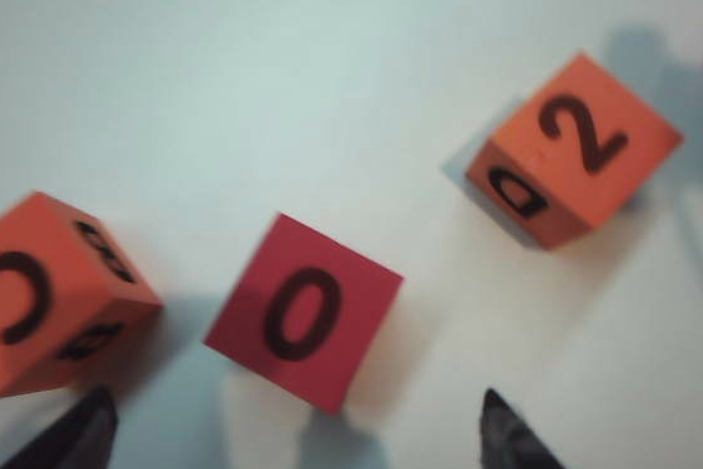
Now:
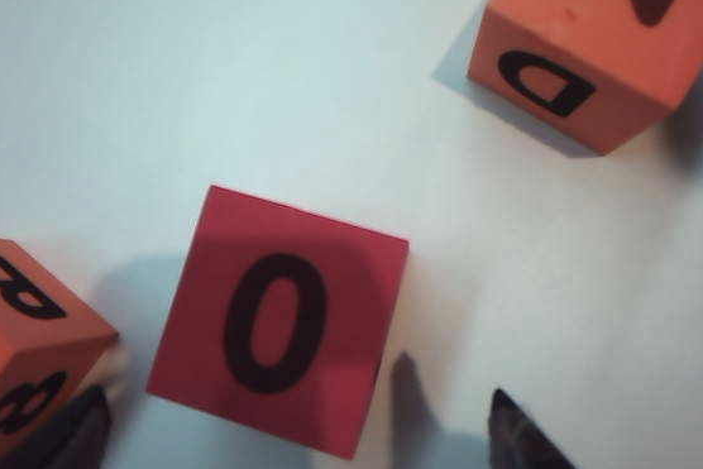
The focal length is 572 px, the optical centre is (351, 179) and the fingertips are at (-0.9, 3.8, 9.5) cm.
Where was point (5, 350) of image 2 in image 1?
[106, 294]
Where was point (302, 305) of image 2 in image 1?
[323, 305]
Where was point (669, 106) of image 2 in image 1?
[592, 228]
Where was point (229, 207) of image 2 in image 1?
[288, 229]
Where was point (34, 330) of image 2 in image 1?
[120, 286]
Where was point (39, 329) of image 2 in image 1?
[123, 287]
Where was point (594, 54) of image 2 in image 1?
[552, 184]
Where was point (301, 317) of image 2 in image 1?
[320, 313]
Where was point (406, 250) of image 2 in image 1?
[402, 285]
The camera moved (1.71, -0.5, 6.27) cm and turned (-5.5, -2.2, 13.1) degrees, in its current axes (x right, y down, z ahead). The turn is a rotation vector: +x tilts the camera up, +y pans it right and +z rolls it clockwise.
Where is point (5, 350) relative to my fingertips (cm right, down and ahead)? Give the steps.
Match in image 1: (106, 294)
Lens distortion: small
With the camera's turn undone = (106, 294) rotated by (5.5, 2.2, -13.1) degrees = (161, 285)
Parallax in x = 161 - 5 = 156 px
Pixels from centre = 161 - 351 = -190 px
Depth = (focal length · move right - pixels from centre · move ahead) / parallax = (572 · 1.71 - (-190) · 6.27) / 156 = (978.12 - (-1191.3)) / 156 = 2169.42 / 156 = 13.9 cm
Right of the camera = (x - centre x) · depth / focal length = (5 - 351) · 13.9 / 572 = -8.4 cm
Down from the camera = (y - centre y) · depth / focal length = (350 - 179) · 13.9 / 572 = 4.2 cm
Offset = (right, down, depth) - fingertips = (-8.4, 4.2, 13.9) - (-0.9, 3.8, 9.5) = (-7.5, 0.4, 4.4) cm
Between the fingers? no
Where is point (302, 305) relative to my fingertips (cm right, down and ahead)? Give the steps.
Match in image 1: (323, 305)
Lens distortion: small
With the camera's turn undone = (323, 305) rotated by (5.5, 2.2, -13.1) degrees = (368, 249)
Parallax in x = 368 - 302 = 66 px
Pixels from centre = 368 - 351 = 17 px
Depth = (focal length · move right - pixels from centre · move ahead) / parallax = (572 · 1.71 - 17 · 6.27) / 66 = (978.12 - 106.59) / 66 = 871.53 / 66 = 13.2 cm
Right of the camera = (x - centre x) · depth / focal length = (302 - 351) · 13.2 / 572 = -1.1 cm
Down from the camera = (y - centre y) · depth / focal length = (305 - 179) · 13.2 / 572 = 2.9 cm
Offset = (right, down, depth) - fingertips = (-1.1, 2.9, 13.2) - (-0.9, 3.8, 9.5) = (-0.2, -0.9, 3.7) cm
Between the fingers? no
